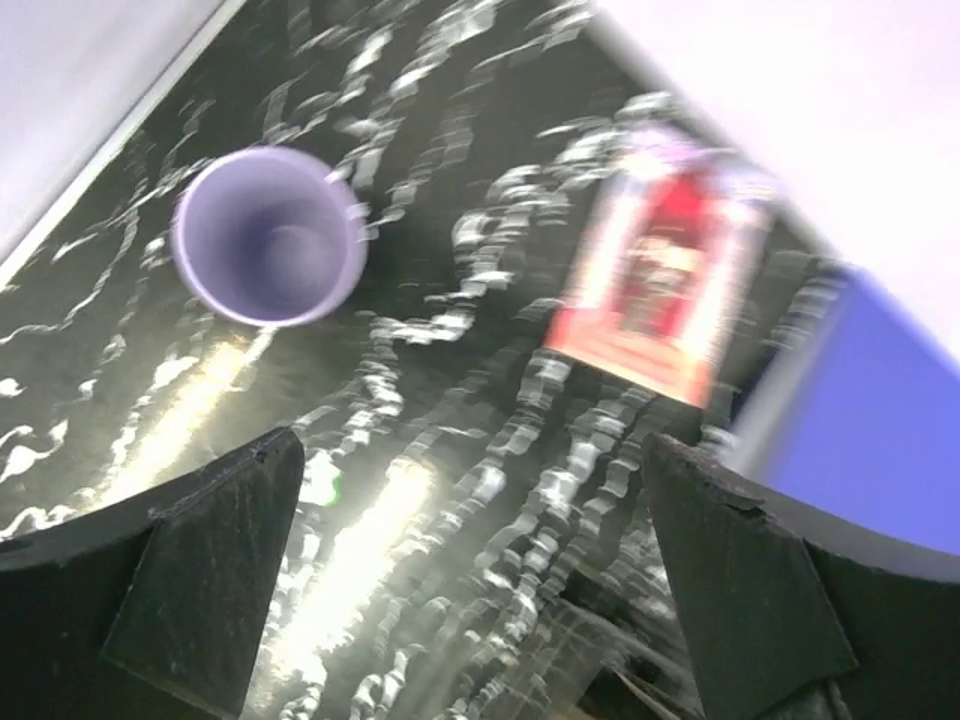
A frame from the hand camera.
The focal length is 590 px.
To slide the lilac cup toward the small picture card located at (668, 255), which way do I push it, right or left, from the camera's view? Right
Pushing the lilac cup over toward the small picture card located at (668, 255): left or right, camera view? Right
